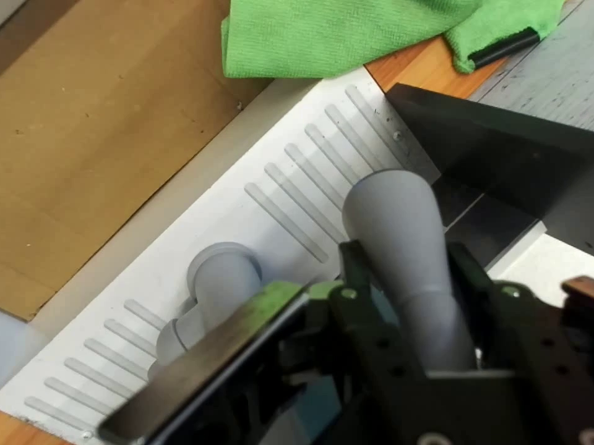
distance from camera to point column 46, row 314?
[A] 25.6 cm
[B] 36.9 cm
B

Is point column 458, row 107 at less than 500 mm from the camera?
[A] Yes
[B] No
A

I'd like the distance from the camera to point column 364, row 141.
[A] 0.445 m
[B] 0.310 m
B

